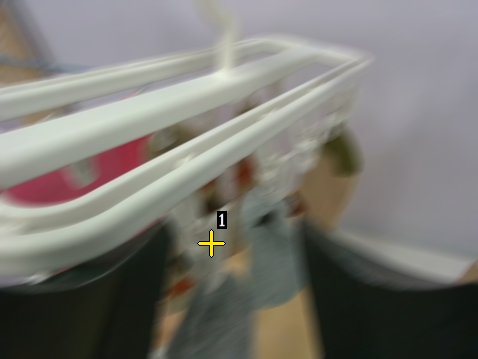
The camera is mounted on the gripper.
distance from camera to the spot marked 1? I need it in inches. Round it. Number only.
6

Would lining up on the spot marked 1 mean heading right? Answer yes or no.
No.

